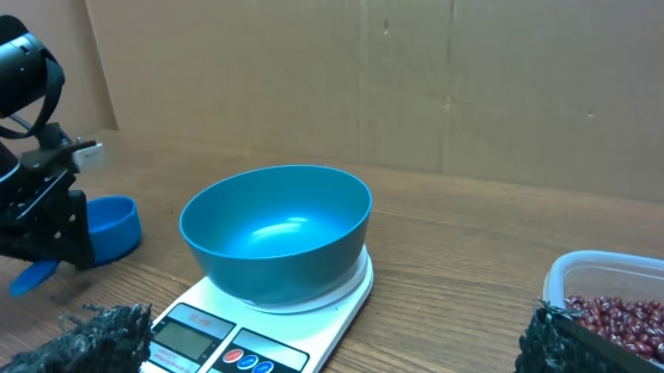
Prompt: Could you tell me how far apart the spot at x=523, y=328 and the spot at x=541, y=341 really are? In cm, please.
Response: 28.0 cm

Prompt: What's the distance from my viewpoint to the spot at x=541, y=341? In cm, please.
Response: 8.8 cm

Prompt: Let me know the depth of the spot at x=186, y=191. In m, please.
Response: 0.628 m

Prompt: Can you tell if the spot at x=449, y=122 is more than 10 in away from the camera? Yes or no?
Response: yes

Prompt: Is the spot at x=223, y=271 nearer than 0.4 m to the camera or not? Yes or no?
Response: yes

